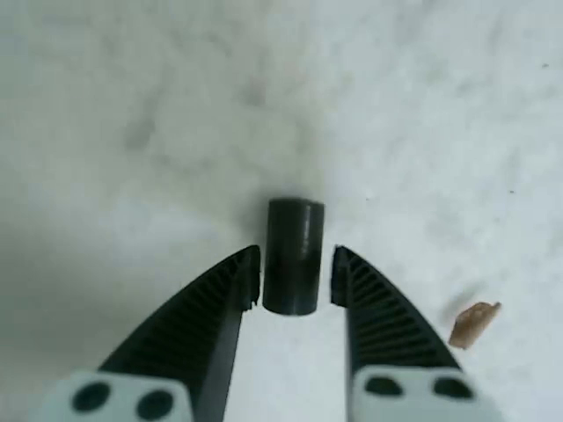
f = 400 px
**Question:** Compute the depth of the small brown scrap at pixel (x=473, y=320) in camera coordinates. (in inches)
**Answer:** 6.1 inches

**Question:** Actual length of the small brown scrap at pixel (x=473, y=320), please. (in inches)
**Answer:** 0.8 inches

